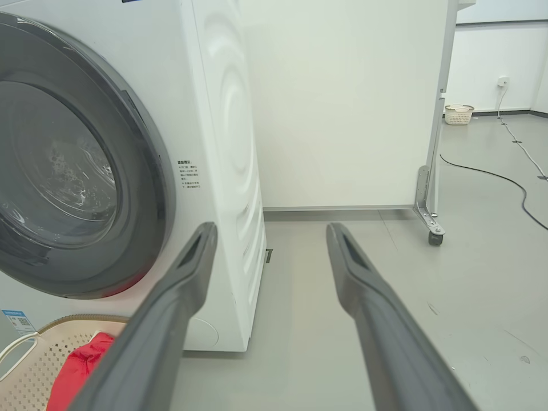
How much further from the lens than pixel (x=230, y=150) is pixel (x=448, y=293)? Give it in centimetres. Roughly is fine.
About 19cm.
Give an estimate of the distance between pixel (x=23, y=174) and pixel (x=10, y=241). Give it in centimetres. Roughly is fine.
About 13cm.
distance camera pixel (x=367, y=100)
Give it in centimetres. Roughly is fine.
About 92cm.
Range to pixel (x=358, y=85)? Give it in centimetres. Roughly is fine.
About 90cm.
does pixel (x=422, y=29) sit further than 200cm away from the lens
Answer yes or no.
No.
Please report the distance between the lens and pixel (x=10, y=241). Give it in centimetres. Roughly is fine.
About 47cm.
